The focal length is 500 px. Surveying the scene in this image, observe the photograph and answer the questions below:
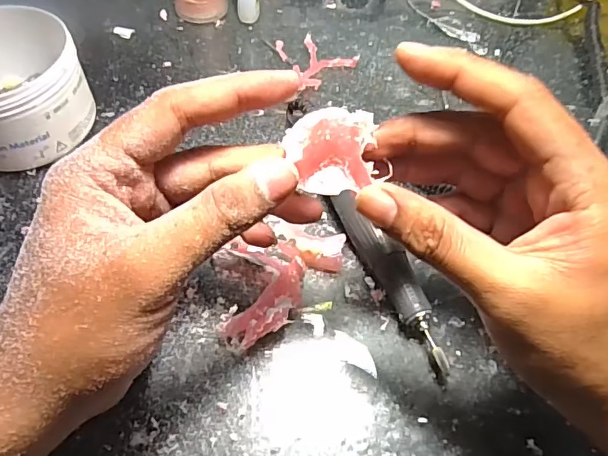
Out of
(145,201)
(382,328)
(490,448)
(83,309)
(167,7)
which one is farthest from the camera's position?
(167,7)

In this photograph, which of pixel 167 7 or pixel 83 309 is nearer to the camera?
pixel 83 309

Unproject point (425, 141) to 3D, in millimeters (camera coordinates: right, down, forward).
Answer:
(50, -36, 206)

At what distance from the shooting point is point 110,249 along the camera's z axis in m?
0.168

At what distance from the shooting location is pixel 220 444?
0.233 m

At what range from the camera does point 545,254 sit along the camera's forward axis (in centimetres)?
17.7

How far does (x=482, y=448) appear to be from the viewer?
0.236 meters

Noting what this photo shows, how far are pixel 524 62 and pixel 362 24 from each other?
136 millimetres

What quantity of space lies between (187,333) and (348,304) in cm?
8.7

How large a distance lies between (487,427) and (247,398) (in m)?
0.114

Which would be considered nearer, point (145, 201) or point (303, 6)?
point (145, 201)

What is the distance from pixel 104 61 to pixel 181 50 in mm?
60

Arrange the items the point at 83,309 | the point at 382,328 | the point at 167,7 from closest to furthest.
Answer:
the point at 83,309
the point at 382,328
the point at 167,7

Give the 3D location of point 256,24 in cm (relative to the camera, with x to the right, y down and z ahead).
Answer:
(-4.0, -17.1, 41.6)

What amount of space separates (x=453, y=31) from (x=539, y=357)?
1.038 ft

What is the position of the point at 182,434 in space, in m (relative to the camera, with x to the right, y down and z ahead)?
(-0.056, 0.095, 0.234)

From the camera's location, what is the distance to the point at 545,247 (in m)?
0.179

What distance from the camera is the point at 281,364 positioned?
0.257 meters

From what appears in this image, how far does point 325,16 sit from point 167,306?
33.6cm

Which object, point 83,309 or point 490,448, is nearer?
point 83,309

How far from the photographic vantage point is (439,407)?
0.247m

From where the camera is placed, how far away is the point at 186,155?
0.204m

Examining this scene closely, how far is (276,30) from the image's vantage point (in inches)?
16.23
